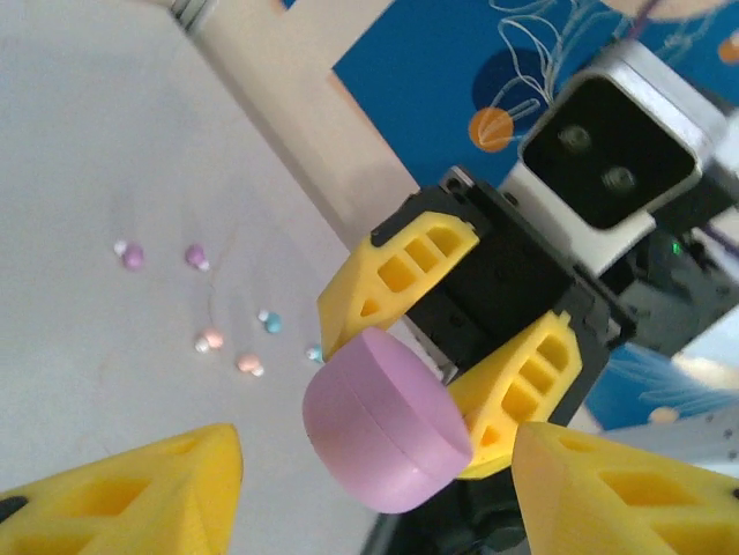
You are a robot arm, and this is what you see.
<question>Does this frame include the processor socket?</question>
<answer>Nope.</answer>
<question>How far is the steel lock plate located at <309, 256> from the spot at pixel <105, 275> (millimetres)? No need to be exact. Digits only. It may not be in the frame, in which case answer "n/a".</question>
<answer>n/a</answer>
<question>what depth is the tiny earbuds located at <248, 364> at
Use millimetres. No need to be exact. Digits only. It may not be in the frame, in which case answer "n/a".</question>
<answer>428</answer>
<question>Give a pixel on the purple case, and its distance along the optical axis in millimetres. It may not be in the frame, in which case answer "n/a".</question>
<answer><381, 434>, 91 mm</answer>
